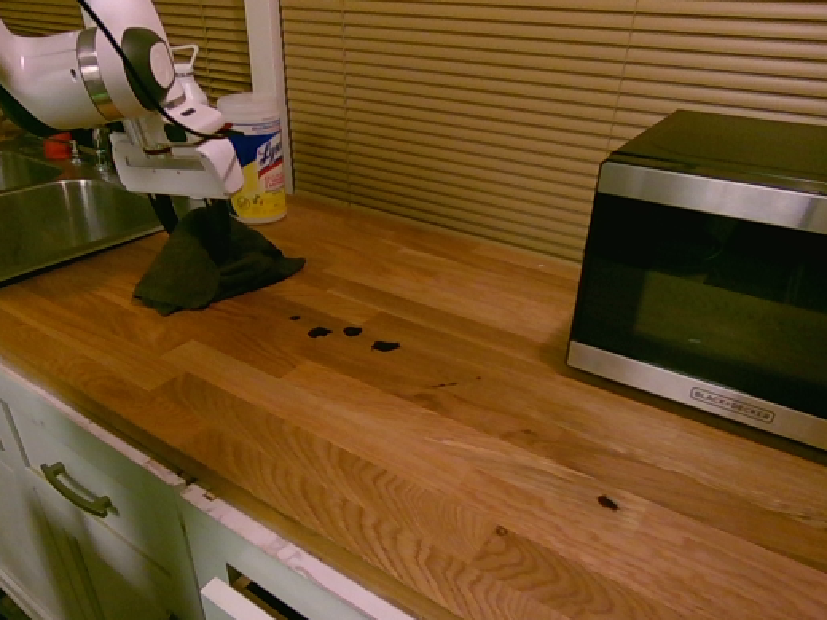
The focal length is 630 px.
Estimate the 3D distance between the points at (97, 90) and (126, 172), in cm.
22.5
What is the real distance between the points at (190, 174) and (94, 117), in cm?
14.8
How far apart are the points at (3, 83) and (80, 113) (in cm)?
7.2
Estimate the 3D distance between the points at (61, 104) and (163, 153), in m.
0.151
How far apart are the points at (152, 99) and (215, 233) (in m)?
0.220
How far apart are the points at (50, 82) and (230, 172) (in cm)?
21.8
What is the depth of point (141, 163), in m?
0.850
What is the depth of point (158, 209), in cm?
89.8
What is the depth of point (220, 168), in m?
0.785
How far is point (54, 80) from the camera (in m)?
0.651
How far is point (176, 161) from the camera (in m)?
0.816
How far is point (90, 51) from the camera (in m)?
0.644
